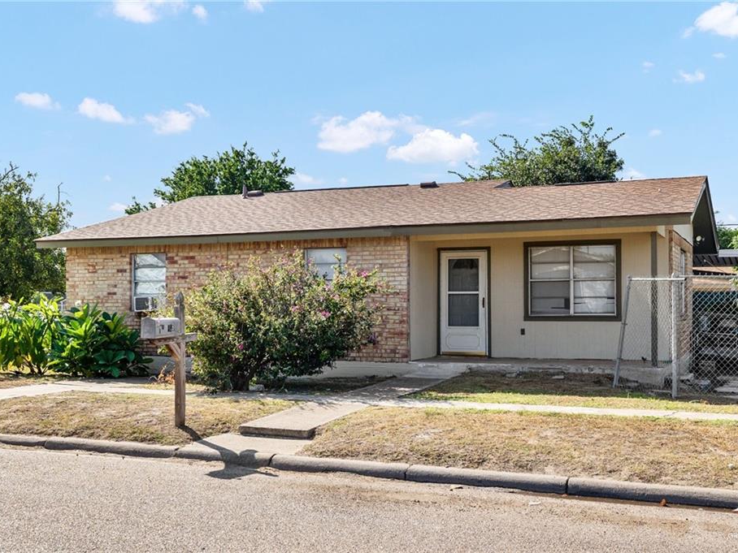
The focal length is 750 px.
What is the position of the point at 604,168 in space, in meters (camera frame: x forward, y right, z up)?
(38.92, 12.32, 5.66)

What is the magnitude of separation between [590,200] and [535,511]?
958 cm

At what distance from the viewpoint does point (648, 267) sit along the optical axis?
13.8 m

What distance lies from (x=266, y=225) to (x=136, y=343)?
3738mm

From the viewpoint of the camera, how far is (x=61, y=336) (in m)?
15.2

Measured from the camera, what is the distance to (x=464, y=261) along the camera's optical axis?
15.4 meters

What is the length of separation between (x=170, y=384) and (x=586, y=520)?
9294mm

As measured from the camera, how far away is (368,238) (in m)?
14.5

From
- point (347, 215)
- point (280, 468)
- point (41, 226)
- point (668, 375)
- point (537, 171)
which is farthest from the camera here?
point (537, 171)

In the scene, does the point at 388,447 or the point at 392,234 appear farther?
the point at 392,234

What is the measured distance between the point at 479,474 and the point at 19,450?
5.26 meters

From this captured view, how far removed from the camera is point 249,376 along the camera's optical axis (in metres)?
12.1

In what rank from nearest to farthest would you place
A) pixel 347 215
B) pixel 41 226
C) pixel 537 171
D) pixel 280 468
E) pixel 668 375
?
pixel 280 468
pixel 668 375
pixel 347 215
pixel 41 226
pixel 537 171

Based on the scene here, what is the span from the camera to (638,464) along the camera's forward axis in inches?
263

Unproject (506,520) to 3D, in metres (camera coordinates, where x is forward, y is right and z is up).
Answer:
(5.62, 1.04, -1.84)

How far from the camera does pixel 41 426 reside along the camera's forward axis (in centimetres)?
921

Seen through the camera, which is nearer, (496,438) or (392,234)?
(496,438)

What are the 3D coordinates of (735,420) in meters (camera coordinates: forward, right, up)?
(8.38, 4.15, -1.63)

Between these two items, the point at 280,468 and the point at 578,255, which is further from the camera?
the point at 578,255

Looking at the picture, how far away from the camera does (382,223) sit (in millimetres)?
14287

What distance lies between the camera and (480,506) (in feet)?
19.8

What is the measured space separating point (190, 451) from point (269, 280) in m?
4.60

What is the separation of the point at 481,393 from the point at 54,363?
8871 millimetres
